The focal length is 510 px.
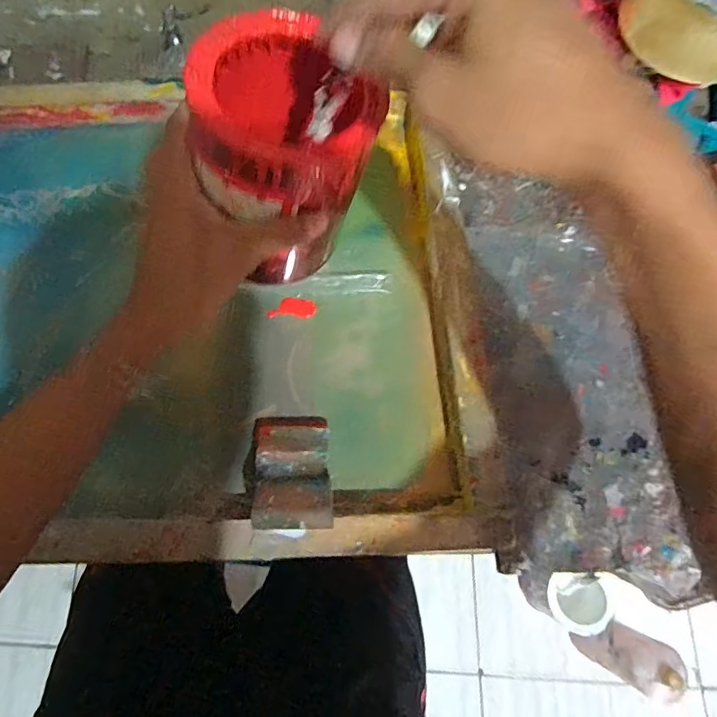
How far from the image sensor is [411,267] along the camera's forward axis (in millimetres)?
500

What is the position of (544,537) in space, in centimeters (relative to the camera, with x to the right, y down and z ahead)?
(15.0, 14.6, 45.9)

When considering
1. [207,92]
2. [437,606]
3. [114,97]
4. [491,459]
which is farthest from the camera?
[437,606]

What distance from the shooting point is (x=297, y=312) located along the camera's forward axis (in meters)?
0.483

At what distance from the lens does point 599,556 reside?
466mm

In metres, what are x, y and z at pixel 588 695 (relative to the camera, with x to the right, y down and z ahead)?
(0.394, 0.589, 1.011)

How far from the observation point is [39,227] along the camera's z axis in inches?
18.56

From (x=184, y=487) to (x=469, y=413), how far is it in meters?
0.250

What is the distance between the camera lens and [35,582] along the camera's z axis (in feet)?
3.255

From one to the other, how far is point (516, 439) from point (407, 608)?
196 mm

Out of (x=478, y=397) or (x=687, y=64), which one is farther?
(x=687, y=64)

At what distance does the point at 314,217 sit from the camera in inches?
11.44

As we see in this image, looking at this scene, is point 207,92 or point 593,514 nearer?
point 207,92

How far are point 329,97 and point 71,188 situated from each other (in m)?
0.364

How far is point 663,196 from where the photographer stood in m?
0.185

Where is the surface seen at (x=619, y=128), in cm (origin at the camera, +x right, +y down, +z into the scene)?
(8.8, -8.0, 18.1)

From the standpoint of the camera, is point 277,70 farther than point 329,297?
No

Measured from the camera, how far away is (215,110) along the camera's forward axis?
247mm

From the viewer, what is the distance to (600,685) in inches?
39.64

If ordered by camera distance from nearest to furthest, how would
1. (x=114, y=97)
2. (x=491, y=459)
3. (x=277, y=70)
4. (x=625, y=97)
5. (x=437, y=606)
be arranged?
1. (x=625, y=97)
2. (x=277, y=70)
3. (x=491, y=459)
4. (x=114, y=97)
5. (x=437, y=606)

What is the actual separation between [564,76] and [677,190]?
54mm

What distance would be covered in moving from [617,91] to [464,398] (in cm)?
28.9

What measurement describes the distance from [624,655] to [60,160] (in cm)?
105.0
